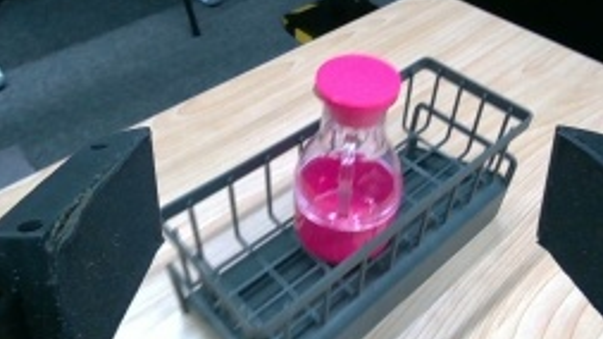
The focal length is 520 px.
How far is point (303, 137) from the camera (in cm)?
32.4
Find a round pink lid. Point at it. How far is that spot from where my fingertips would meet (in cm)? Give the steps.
Where the fingertips would meet: at (356, 164), depth ~ 11.2 cm
Round pink lid: at (356, 89), depth ~ 25.2 cm
Ahead = object depth - fingertip depth = 25.2 - 11.2 = 14.0 cm
Right of the fingertips ~ 1.2 cm
Down from the fingertips ~ -3.4 cm
Total distance = sqrt(ahead**2 + right**2 + down**2) = sqrt(14.0**2 + 1.2**2 + (-3.4)**2) = 14.5 cm
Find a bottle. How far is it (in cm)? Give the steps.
Pixel: (346, 187)
Opposite edges: (299, 159), (396, 159)
Size in pixels = 396 - 299 = 97 px
Physical size ~ 5.4 cm
Distance = focal length * physical size / size in pixels = 520 * 5.4 / 97 = 28.9 cm
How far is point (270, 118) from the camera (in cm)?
49.3
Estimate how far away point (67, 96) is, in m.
1.528
